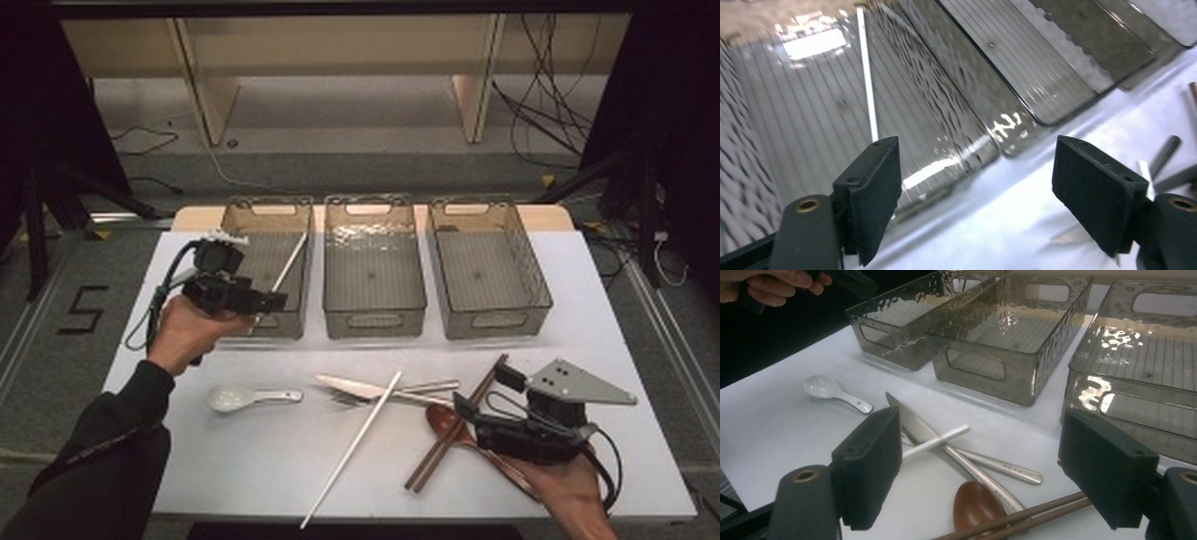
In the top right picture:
> I'd like to know the distance between the white chopstick at pixel (868, 79) and point (847, 185).
[1] 41.1 centimeters
[2] 29.2 centimeters
[3] 20.8 centimeters
[3]
> Can you tell me whether the white chopstick at pixel (868, 79) or point (857, 242) is closer to the camera?
[1] point (857, 242)
[2] the white chopstick at pixel (868, 79)
[1]
> Would point (995, 232) be more than 10 centimeters from the camera in this shot?
[1] No
[2] Yes
[2]
> How far away from the viewer does point (825, 92) sit?
[1] 23.8 centimeters
[2] 8.6 centimeters
[3] 14.3 centimeters
[1]
> Calculate the distance from point (851, 102) to point (825, 92).
[1] 18.8 centimeters
[2] 5.2 centimeters
[3] 2.8 centimeters
[4] 9.9 centimeters
[3]
